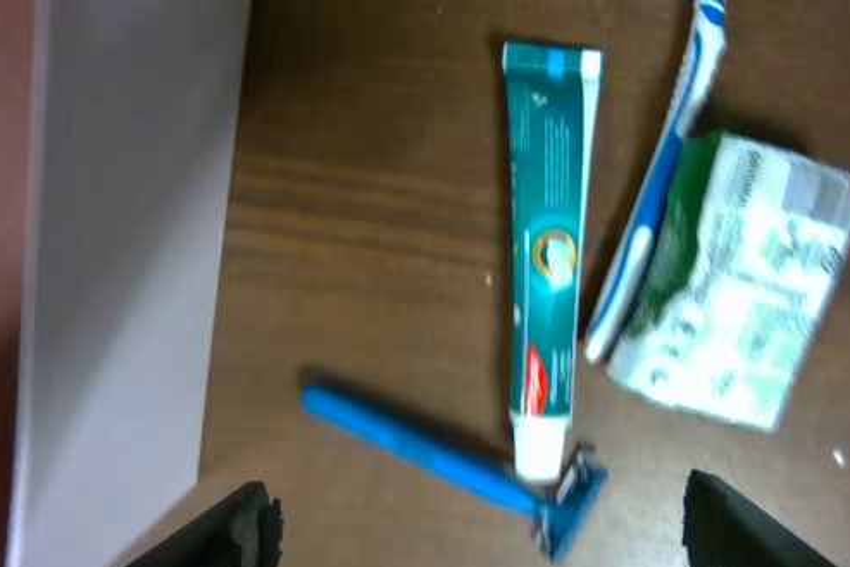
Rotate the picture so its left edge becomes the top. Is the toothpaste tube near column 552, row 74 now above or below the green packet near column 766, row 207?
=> Above.
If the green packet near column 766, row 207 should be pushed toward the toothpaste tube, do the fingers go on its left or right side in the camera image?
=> Right.
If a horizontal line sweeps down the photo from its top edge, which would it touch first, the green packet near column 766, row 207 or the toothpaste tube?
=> The toothpaste tube.
